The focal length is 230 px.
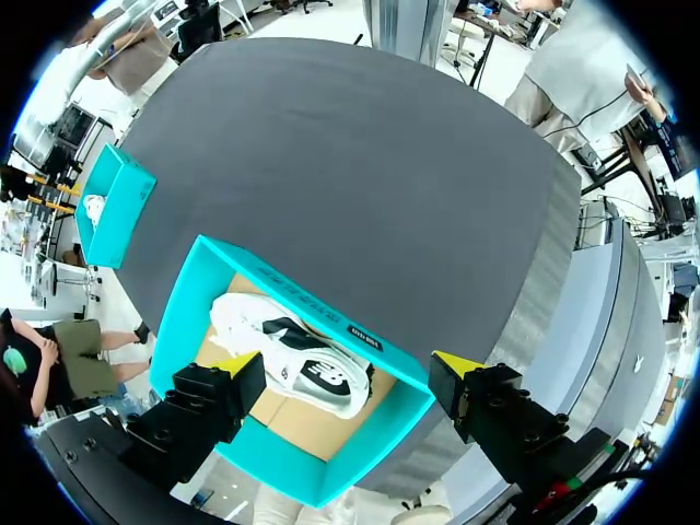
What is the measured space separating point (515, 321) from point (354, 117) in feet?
1.746

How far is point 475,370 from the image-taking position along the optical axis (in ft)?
0.280

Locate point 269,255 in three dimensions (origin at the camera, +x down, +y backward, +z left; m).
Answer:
(-0.023, -0.404, 0.143)

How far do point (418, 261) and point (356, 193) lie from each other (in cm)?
16.5

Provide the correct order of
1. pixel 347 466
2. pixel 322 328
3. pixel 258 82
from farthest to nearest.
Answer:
pixel 258 82 > pixel 347 466 > pixel 322 328

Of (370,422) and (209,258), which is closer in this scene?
(209,258)

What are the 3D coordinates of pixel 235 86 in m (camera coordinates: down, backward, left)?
(-0.538, -0.467, 0.335)

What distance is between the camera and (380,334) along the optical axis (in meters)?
0.376

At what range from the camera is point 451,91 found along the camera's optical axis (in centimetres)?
41.2

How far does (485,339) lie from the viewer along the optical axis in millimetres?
359

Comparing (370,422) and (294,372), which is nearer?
(294,372)

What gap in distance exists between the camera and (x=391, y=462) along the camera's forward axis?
1.132 ft

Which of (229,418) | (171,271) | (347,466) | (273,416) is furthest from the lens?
(171,271)

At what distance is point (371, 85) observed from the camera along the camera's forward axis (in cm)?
42.6

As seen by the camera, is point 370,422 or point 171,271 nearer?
point 370,422

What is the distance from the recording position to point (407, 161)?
40.1 cm

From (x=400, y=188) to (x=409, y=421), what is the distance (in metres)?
0.372

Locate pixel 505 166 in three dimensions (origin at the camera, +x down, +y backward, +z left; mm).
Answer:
(-222, -386, -346)

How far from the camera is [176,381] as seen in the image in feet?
0.194

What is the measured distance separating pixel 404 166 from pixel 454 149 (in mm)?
126

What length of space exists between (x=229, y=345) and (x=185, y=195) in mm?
392

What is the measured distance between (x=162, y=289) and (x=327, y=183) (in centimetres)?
45.9

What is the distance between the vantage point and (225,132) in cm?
44.6
